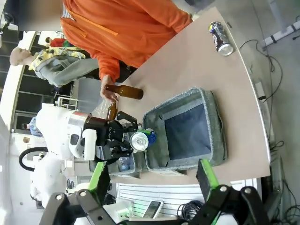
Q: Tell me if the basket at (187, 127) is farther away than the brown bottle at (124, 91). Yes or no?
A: No.
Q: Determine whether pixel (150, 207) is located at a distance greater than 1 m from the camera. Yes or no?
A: No.
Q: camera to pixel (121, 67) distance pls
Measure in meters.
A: It's 1.573 m away.
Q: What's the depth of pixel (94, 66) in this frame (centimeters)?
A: The camera is 133.3 cm from pixel (94, 66).
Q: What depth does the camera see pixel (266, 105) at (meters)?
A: About 1.002 m from the camera.
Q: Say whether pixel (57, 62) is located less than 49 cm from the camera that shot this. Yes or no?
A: No.
